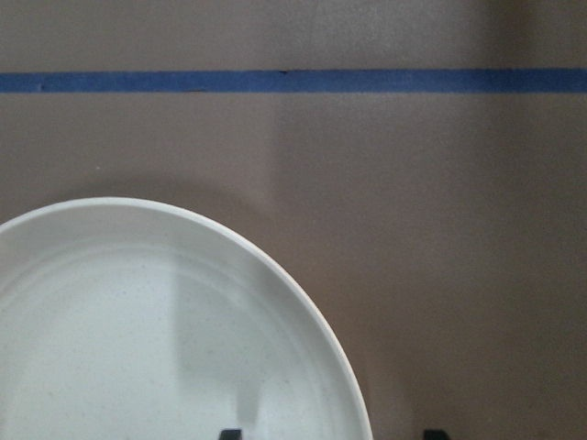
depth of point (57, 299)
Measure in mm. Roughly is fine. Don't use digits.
One hundred eighty-one millimetres
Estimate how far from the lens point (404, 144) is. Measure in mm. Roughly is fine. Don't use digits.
One hundred seventy-four millimetres
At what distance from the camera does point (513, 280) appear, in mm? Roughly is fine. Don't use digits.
One hundred sixty-five millimetres
